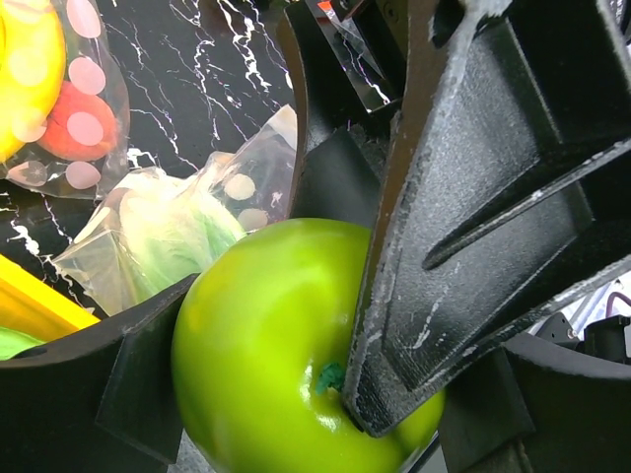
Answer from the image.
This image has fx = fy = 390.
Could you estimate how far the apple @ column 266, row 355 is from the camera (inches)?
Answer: 3.1
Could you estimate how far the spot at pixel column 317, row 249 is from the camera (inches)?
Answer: 3.6
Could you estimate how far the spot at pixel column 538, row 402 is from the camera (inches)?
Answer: 2.6
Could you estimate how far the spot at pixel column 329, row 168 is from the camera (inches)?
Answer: 5.4
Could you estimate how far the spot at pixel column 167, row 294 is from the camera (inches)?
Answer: 4.8
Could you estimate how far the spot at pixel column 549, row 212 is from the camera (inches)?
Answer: 3.3
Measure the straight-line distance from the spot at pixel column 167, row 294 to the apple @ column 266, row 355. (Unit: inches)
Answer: 2.2
